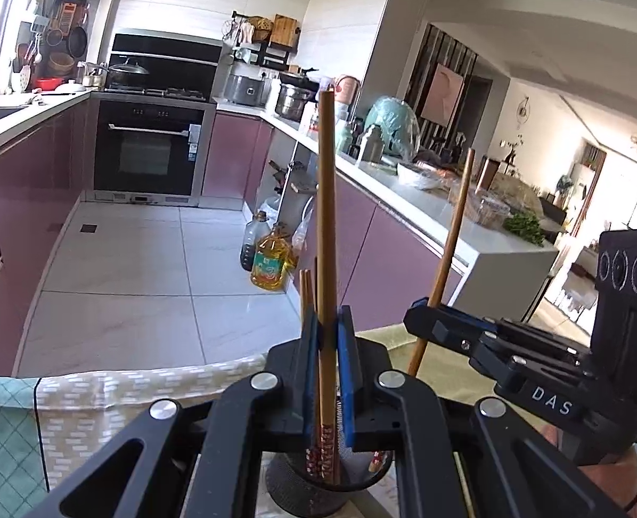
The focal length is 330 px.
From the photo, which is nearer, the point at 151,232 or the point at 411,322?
the point at 411,322

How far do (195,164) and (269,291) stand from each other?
1106 mm

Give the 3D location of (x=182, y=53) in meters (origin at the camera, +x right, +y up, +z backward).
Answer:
(-1.054, 1.539, -1.979)

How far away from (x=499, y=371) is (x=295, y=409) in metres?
0.10

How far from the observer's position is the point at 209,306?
149.7 centimetres

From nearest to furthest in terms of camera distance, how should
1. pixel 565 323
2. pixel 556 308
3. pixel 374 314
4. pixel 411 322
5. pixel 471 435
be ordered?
pixel 471 435 < pixel 411 322 < pixel 374 314 < pixel 565 323 < pixel 556 308

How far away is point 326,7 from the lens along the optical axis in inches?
76.42

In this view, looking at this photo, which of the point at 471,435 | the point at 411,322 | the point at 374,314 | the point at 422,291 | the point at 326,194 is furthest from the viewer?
the point at 374,314

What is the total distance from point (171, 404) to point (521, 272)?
3.413ft

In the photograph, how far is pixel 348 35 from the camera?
1717 mm

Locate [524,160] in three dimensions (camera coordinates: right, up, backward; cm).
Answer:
(324.1, 148.6, -425.4)

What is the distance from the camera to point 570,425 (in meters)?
0.09

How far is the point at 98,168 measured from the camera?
1.82m

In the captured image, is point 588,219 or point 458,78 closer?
point 458,78

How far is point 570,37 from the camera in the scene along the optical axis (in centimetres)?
159.9

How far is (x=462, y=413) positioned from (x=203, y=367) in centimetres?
31.6

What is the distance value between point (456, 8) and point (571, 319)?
381.2 centimetres

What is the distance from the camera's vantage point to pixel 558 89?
302.1 cm

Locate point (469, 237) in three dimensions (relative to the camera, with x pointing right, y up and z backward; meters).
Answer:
(0.392, 0.051, -0.790)

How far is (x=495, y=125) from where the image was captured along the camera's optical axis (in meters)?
3.95

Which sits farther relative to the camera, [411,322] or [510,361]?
[411,322]

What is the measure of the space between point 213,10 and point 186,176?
1.39 meters

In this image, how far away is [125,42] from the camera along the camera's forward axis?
68.20 inches
